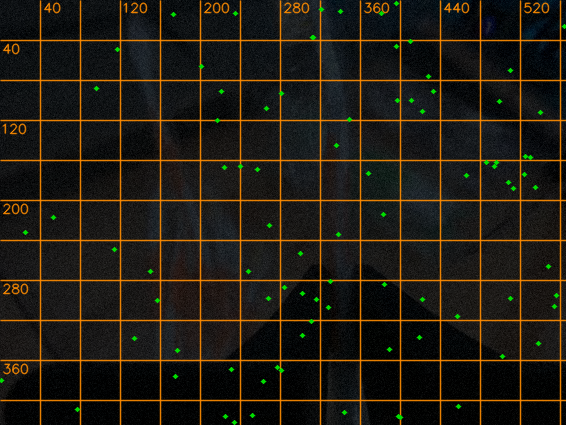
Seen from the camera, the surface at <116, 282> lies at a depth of 10.6 in.
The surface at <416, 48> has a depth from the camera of 22.2 in.
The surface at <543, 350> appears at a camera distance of 12.8 in.
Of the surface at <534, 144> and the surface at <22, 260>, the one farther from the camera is the surface at <534, 144>.
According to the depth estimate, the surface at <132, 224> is 11.7 in from the camera.
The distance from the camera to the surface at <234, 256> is 11.9 in.
